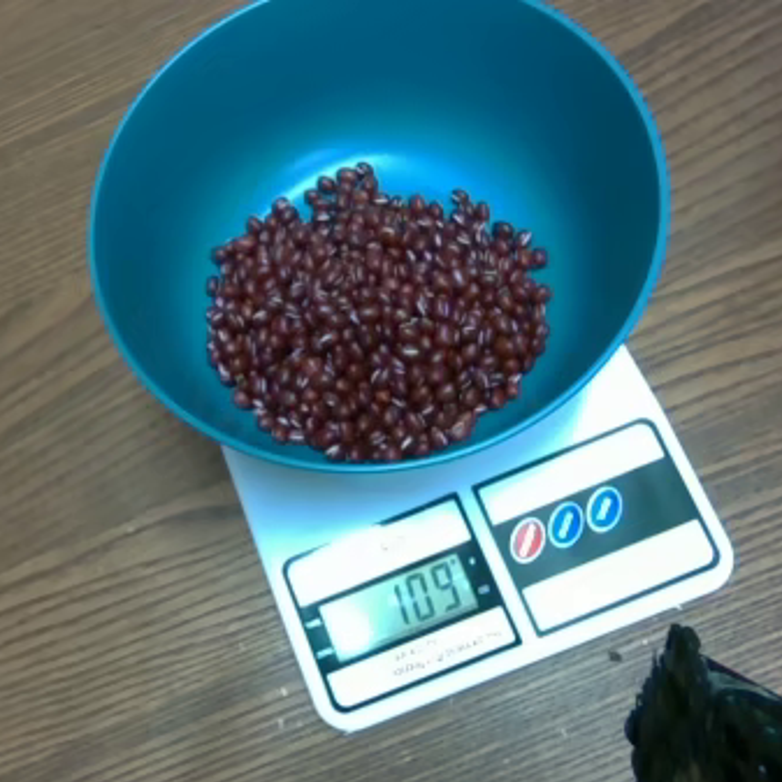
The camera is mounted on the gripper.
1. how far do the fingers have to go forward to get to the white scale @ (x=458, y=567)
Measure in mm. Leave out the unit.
144
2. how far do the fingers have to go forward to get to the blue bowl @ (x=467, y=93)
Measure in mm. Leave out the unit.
221
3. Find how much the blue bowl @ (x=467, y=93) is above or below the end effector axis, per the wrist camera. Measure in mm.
up: 59
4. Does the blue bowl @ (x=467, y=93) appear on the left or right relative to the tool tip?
right
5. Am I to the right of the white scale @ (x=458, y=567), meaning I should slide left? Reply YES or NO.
NO
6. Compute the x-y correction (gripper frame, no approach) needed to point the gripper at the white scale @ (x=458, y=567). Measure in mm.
right: 57 / down: 90
